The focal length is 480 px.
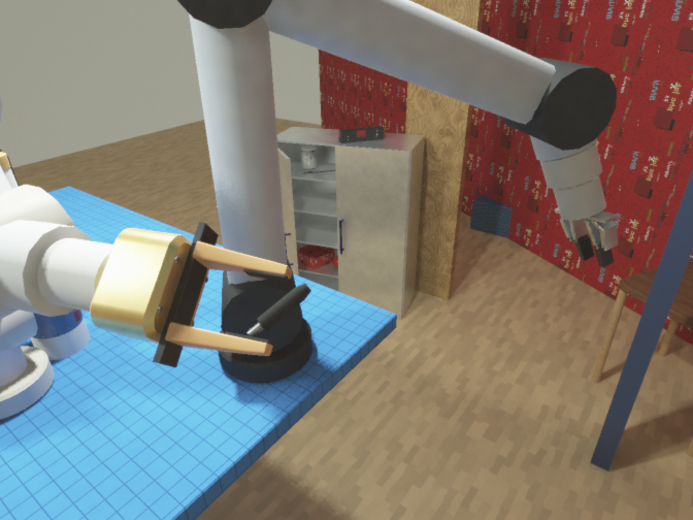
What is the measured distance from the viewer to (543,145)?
682mm

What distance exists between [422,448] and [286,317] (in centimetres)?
124.2

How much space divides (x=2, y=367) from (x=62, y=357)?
0.106 metres

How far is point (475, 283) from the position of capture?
8.531ft

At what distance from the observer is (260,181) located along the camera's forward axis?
54.5 centimetres

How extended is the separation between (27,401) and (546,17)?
8.932 feet

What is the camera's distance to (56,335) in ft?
2.228

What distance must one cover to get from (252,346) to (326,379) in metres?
0.379

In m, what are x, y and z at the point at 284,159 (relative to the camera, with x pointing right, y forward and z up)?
(-0.251, 1.898, 0.402)

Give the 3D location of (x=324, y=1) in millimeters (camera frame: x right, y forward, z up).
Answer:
(-23, 481, 261)

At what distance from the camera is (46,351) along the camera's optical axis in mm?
687

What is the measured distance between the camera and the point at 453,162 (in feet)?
6.974

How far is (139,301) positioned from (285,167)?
5.455 ft

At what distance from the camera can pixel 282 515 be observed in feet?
4.745

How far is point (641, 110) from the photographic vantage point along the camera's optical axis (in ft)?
6.934

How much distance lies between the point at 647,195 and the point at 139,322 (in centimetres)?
240.3

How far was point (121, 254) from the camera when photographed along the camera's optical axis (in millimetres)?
313

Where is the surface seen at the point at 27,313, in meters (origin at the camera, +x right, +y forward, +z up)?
(-0.412, 0.598, -0.069)
